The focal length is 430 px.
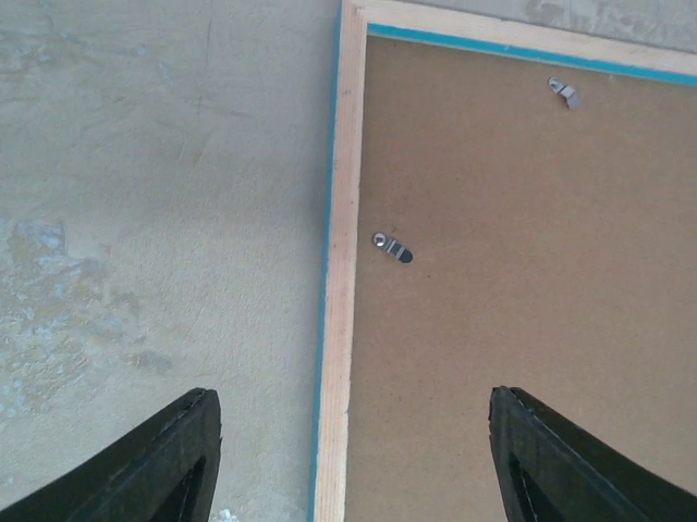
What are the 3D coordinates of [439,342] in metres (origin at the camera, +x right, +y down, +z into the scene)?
(0.048, 0.043, 0.229)

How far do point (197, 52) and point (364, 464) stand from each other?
233 millimetres

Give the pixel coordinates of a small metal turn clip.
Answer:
(392,248)

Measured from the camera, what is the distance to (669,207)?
25.9cm

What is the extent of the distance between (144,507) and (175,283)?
6.25 inches

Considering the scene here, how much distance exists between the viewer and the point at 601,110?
25.9 centimetres

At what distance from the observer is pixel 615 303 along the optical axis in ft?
0.805

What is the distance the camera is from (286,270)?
0.220 m

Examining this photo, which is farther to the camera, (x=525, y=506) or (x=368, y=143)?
(x=368, y=143)

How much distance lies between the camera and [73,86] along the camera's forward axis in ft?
0.695

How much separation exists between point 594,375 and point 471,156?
14.3 centimetres

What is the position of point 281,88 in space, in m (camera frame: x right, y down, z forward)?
(-0.037, -0.094, 0.230)

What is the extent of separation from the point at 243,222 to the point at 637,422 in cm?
24.7

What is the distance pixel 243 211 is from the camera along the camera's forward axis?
8.65 inches

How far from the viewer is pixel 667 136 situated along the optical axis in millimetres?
265

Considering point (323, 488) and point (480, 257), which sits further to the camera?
point (480, 257)

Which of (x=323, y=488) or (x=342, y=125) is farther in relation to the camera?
(x=342, y=125)

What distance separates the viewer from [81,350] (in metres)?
0.200
